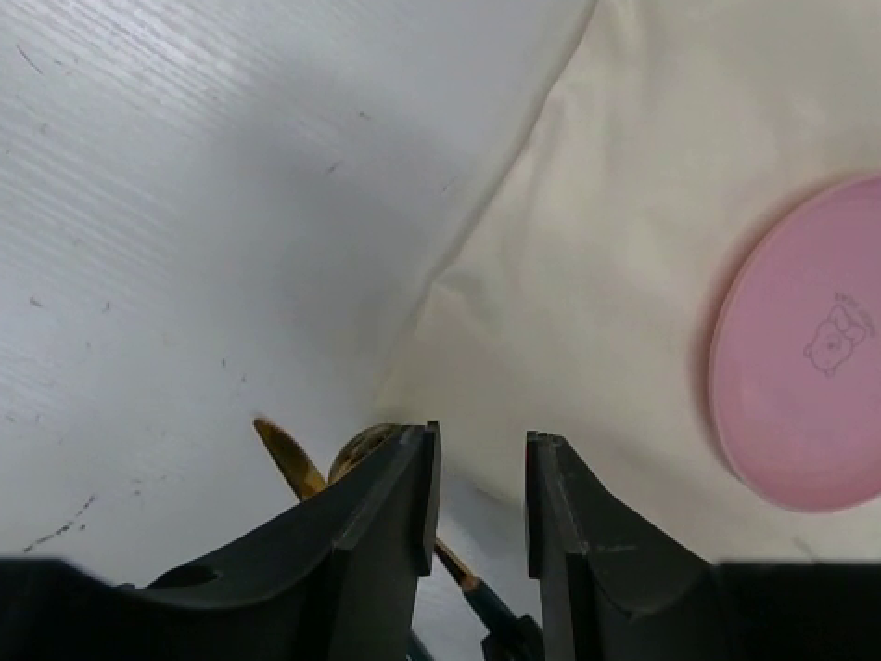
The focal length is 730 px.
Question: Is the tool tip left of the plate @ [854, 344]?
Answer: Yes

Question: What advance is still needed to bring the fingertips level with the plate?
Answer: 202 mm

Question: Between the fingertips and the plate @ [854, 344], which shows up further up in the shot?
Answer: The plate @ [854, 344]

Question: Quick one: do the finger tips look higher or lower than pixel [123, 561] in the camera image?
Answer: Higher

